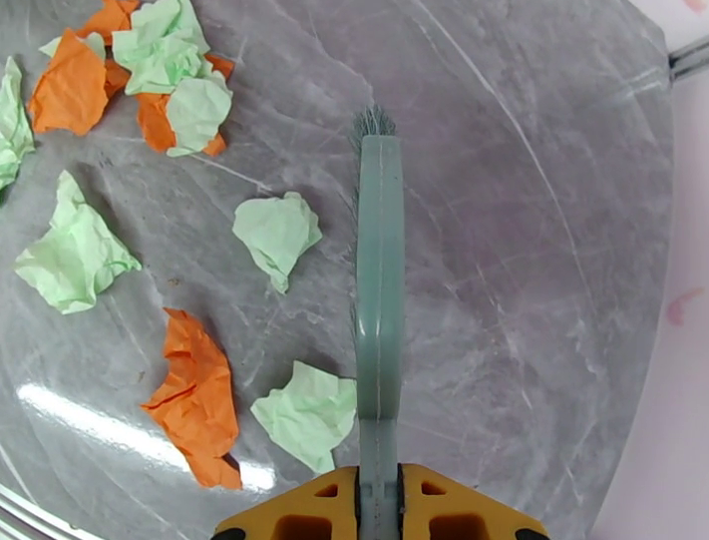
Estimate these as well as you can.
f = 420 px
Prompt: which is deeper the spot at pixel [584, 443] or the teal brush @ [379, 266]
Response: The farther one is the spot at pixel [584, 443].

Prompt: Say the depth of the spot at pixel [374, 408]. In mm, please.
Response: Somewhere near 85mm.

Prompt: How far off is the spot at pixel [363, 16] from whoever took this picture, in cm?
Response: Roughly 28.1cm from the viewpoint.

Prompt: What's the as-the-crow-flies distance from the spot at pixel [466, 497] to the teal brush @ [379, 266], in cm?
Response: Somewhere around 4.9cm.

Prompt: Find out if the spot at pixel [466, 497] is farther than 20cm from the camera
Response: No.

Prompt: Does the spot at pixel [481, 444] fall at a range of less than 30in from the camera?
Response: Yes.

